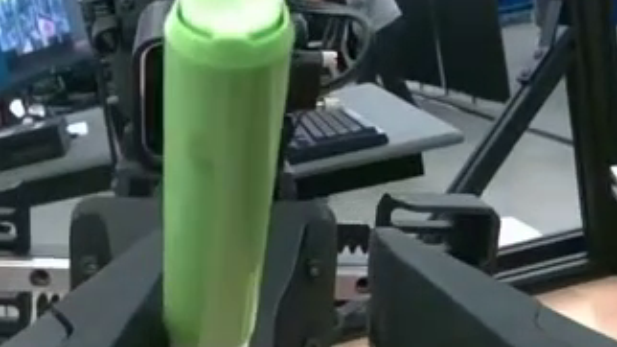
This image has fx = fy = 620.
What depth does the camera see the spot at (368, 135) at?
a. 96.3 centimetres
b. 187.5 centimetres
a
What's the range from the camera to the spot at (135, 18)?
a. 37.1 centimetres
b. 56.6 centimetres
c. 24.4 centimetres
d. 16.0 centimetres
c
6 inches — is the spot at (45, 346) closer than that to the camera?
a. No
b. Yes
b
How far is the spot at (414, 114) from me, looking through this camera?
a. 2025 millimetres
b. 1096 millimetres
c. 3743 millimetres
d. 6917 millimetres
b
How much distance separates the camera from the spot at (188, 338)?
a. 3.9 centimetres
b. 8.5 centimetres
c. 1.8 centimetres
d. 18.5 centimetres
b
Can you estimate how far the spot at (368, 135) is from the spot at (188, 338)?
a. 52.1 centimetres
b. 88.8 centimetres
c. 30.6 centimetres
b
